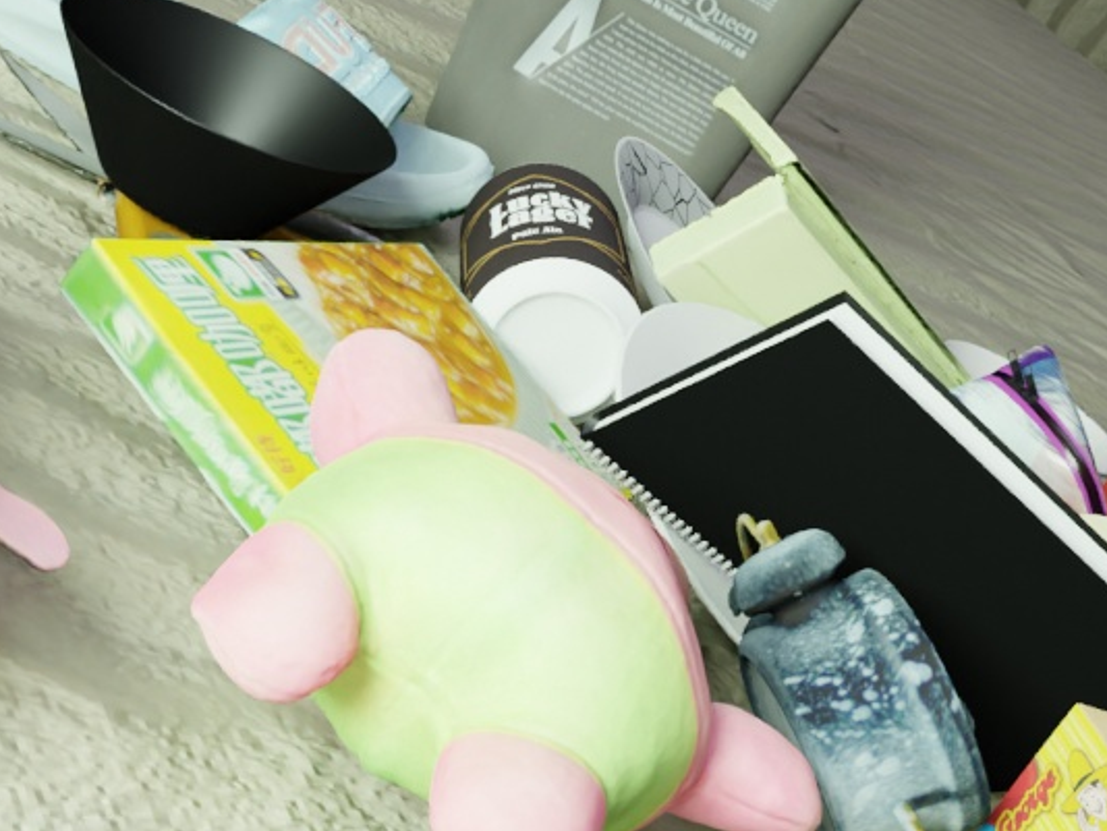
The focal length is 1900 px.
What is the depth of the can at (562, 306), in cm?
78.1
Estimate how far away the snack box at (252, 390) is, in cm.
63.8
